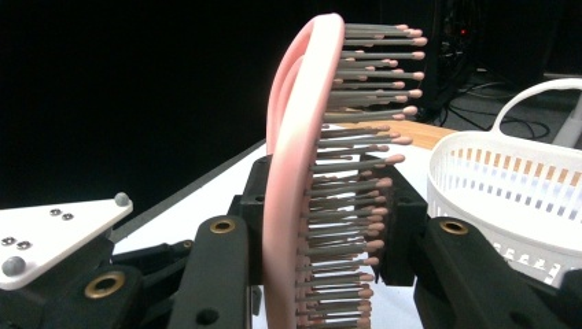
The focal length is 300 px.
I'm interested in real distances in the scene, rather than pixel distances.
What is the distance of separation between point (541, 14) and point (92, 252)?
1.750m

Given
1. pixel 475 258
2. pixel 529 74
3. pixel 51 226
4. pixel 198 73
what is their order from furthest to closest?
pixel 529 74 > pixel 198 73 > pixel 51 226 > pixel 475 258

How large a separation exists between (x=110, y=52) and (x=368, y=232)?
3.742 ft

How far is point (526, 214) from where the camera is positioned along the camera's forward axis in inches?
11.56

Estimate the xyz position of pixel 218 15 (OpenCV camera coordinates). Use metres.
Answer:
(-0.287, -0.597, 1.194)

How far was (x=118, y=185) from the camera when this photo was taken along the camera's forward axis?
1.117m

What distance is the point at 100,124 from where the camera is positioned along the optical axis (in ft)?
3.288

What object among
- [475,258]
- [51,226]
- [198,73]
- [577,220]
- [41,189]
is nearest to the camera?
[475,258]

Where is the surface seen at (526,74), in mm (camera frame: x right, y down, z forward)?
(1122, -426, 1409)

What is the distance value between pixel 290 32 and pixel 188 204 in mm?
1225

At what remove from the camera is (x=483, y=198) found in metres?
0.312

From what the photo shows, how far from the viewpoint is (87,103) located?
95.3 centimetres

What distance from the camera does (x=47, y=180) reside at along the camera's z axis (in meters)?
0.947

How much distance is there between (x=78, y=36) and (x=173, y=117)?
399mm

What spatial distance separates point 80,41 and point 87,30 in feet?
0.131

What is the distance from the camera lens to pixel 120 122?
1.050 metres

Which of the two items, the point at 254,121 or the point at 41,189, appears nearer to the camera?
the point at 41,189

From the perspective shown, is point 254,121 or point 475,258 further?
point 254,121

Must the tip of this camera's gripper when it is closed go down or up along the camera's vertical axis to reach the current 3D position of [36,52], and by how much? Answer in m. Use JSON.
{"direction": "up", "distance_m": 0.321}

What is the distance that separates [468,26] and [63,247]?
2.029 meters

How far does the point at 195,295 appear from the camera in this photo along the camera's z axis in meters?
0.050

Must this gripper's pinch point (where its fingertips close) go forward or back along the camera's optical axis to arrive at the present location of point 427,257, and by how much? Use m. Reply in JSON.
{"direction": "back", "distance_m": 0.043}

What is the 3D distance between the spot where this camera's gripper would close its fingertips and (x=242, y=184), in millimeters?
362

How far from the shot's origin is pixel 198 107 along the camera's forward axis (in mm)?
1263

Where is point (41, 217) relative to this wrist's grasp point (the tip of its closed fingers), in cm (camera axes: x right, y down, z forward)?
(-13.4, 2.0, 3.7)

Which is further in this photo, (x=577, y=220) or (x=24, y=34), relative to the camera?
(x=24, y=34)

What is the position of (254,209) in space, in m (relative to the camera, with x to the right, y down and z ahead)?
(-0.009, 0.011, 0.074)
